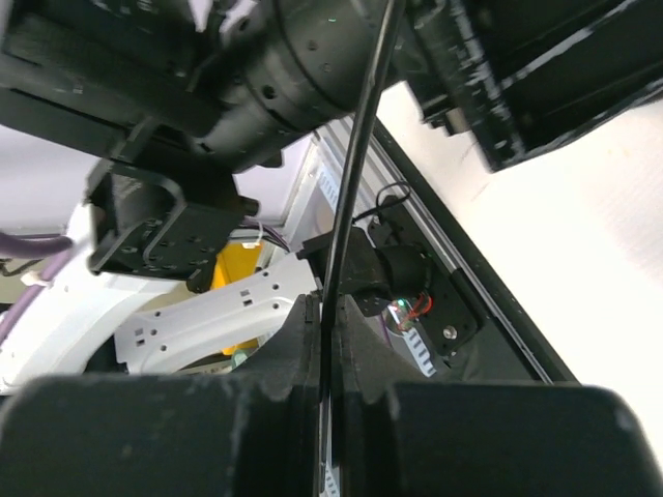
(1) How much distance lies between the spot at pixel 169,199 and the spot at pixel 589,117, point to point, in cm?
Solution: roughly 17.1 centimeters
(2) Please determine whether the spot at pixel 169,199 is closer to the camera than the spot at pixel 569,206. Yes or no?
Solution: yes
(3) From where this photo was taken, how far away is the spot at pixel 441,337, in cm?
Solution: roughly 44.5 centimeters
(4) Say how far the spot at pixel 569,206 is from the spot at pixel 204,337. Measure in cm.
Solution: roughly 32.8 centimeters
(5) Please determine how far apart the spot at pixel 566,27 and the spot at pixel 441,337 are. Measure in cm.
Solution: roughly 37.4 centimeters
(6) distance from camera to the spot at pixel 566,27, in cm?
Solution: roughly 10.8 centimeters
(7) For my depth test, please say which of the spot at pixel 589,117 and the spot at pixel 122,85 is the farther object.
Solution: the spot at pixel 122,85
